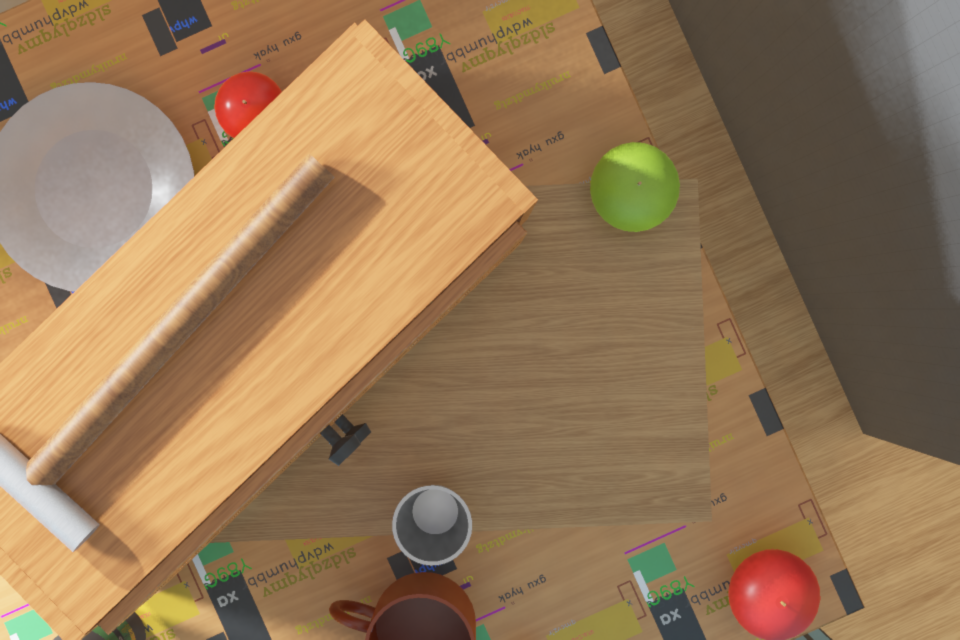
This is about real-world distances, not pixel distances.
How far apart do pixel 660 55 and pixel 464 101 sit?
94.7 cm

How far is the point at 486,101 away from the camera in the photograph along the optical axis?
140.1cm

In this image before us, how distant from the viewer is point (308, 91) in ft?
3.766

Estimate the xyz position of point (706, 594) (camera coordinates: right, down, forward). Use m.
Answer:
(0.200, 0.242, 1.404)

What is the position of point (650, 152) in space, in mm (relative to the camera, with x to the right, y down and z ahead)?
(144, -141, 1342)

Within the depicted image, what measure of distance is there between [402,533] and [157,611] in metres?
0.245

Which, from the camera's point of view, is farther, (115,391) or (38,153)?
(38,153)

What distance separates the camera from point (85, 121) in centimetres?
139.3

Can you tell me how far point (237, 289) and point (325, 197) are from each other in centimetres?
9.2

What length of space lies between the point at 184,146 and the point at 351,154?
0.287 meters

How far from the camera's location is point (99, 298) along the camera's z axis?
45.24 inches

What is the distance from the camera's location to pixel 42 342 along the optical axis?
1.149m

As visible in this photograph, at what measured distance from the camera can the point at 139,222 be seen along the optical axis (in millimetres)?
1397

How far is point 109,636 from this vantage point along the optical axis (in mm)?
1303

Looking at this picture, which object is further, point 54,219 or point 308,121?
point 54,219

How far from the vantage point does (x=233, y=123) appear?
135.1 cm

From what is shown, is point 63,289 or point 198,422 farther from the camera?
point 63,289
